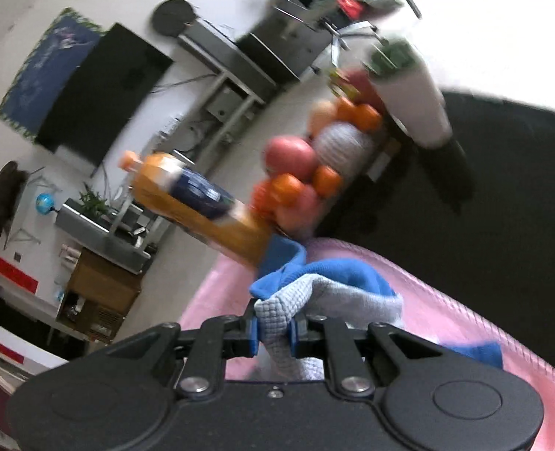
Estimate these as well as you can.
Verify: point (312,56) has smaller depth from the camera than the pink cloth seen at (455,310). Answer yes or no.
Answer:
no
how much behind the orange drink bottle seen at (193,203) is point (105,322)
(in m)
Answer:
Something like 1.74 m.
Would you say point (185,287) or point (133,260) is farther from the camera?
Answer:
Point (133,260) is further away.
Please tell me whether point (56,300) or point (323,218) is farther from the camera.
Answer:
Probably point (56,300).
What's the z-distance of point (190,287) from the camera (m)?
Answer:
Depth: 1.64 m.
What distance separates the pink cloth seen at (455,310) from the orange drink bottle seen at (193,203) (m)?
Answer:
They're about 0.36 m apart.
